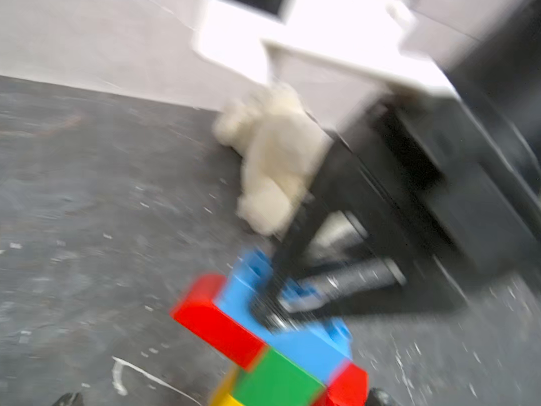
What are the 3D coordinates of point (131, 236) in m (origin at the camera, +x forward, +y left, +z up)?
(0.309, 0.136, -0.031)

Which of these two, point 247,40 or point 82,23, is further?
point 82,23

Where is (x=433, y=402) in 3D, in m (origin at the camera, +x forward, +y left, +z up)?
(0.330, -0.150, -0.176)

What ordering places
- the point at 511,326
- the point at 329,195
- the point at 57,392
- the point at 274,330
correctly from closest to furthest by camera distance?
the point at 329,195, the point at 274,330, the point at 57,392, the point at 511,326

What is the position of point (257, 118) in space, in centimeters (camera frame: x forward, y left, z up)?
(45.0, 2.1, 10.2)

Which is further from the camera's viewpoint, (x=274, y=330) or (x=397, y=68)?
(x=274, y=330)

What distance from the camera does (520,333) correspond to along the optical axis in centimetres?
48.2

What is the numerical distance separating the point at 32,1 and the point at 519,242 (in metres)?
0.53

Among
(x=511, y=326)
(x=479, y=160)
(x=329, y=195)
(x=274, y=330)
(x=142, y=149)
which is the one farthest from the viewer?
(x=511, y=326)

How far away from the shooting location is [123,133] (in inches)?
16.52

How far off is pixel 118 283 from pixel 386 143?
9.34 inches

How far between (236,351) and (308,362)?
0.115ft

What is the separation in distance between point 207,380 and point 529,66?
24.5 cm

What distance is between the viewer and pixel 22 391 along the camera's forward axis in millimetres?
186

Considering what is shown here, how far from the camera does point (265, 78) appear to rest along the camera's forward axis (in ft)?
0.43

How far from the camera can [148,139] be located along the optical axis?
434mm

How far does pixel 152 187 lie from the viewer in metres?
0.37

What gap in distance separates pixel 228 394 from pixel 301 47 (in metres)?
0.16

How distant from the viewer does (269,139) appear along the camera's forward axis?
400 millimetres

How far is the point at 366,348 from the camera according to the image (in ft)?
1.12

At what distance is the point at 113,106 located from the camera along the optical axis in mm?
455

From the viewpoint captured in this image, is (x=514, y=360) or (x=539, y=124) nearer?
(x=539, y=124)

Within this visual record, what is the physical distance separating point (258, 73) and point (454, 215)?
8.1 centimetres
